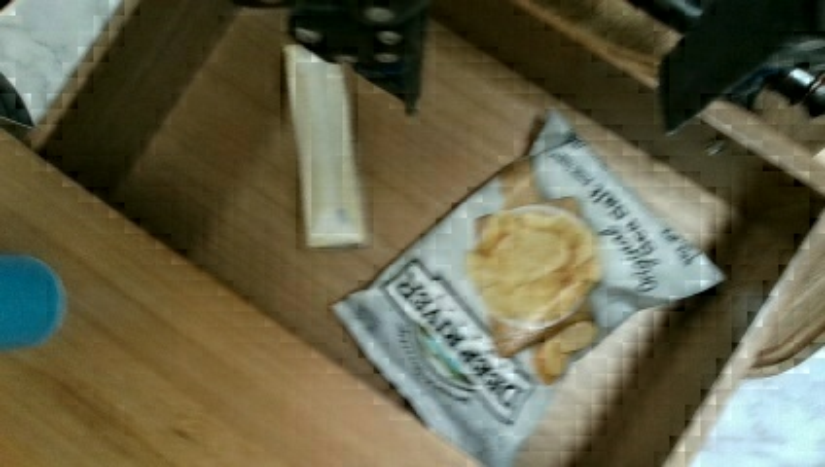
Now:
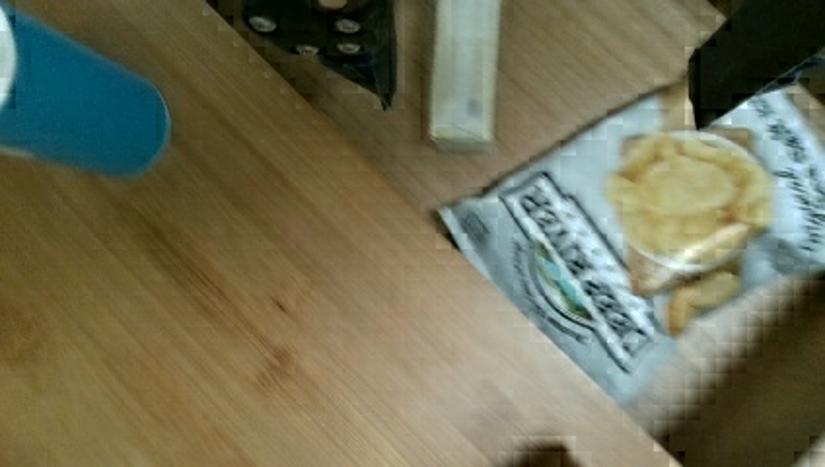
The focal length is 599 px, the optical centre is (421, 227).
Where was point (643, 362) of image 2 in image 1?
[522, 411]
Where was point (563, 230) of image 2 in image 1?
[436, 309]
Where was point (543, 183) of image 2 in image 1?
[415, 270]
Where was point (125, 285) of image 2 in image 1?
[46, 439]
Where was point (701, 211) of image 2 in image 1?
[544, 275]
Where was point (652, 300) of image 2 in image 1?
[517, 358]
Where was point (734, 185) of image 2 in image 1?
[567, 248]
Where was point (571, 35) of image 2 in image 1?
[423, 133]
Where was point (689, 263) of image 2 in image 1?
[538, 323]
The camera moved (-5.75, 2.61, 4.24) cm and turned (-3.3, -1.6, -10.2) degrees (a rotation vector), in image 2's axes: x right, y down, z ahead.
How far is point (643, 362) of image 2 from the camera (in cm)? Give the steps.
In image 1: (522, 411)
Lens distortion: small
Corrected for the turn = (522, 411) rotated by (3.3, 1.6, 10.2) degrees = (507, 391)
Shift in x = 507 - 643 = -136 px
Pixels from centre = 507 - 421 = 86 px
Depth = (focal length * move right - pixels from centre * move ahead) / shift = (599 * (-5.75) - 86 * 4.24) / (-136) = (-3444.25 - 364.64) / (-136) = -3808.89 / (-136) = 28.0 cm
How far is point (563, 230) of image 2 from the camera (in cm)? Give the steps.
In image 1: (436, 309)
Lens distortion: small
Corrected for the turn = (436, 309) rotated by (3.3, 1.6, 10.2) degrees = (441, 277)
Shift in x = 441 - 563 = -122 px
Pixels from centre = 441 - 421 = 20 px
Depth = (focal length * move right - pixels from centre * move ahead) / shift = (599 * (-5.75) - 20 * 4.24) / (-122) = (-3444.25 - 84.8) / (-122) = -3529.05 / (-122) = 28.9 cm
